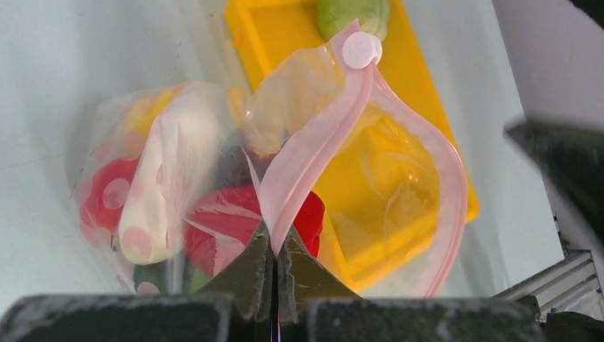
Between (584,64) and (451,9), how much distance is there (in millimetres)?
261

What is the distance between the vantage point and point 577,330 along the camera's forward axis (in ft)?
1.572

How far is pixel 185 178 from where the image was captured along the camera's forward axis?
26.2 centimetres

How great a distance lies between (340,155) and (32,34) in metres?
0.362

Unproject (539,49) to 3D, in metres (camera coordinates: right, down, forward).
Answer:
(0.461, -0.235, 0.764)

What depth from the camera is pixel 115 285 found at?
0.347m

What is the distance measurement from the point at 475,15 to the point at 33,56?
708mm

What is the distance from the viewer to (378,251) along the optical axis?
47.3 cm

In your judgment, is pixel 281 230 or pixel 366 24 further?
pixel 366 24

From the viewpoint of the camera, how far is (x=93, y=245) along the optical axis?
340 millimetres

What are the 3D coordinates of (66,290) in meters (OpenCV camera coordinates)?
(-0.212, 0.108, 0.327)

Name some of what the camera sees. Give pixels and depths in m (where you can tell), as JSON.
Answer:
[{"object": "pale green cabbage", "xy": [352, 1], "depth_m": 0.460}, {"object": "pink zipper strip", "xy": [320, 135]}, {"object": "white radish", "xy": [169, 175], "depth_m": 0.260}]

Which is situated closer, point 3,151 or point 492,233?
point 3,151

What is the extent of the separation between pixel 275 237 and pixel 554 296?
744mm

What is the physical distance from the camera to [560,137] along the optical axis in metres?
0.149

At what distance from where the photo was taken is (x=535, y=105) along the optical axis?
31.00 inches

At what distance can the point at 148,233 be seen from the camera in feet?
0.853

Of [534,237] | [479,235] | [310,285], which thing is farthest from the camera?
[534,237]
